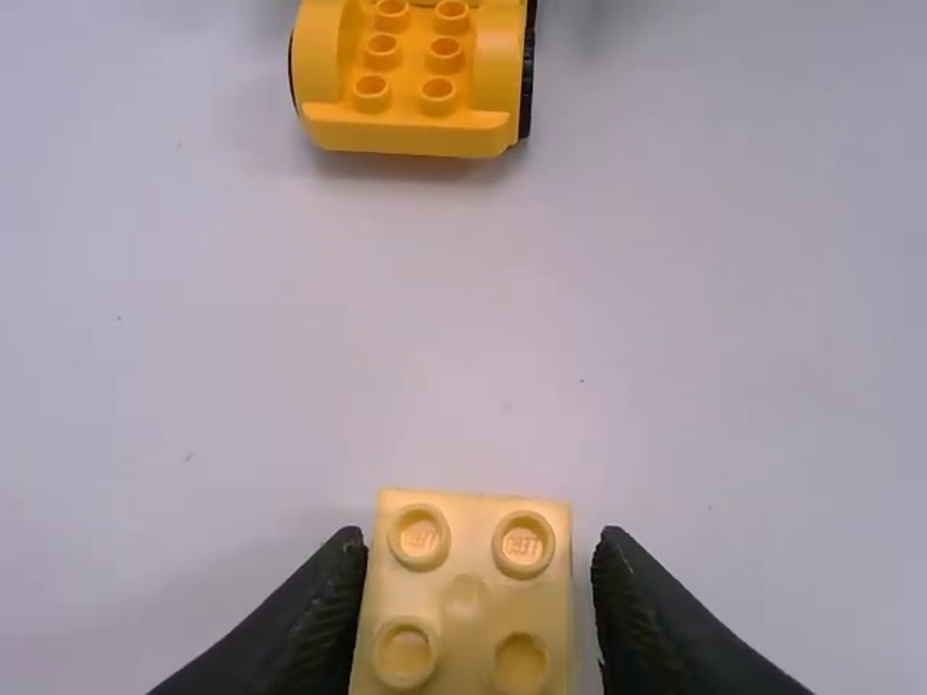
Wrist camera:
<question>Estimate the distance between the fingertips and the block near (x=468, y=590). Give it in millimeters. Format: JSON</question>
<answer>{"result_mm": 10}</answer>
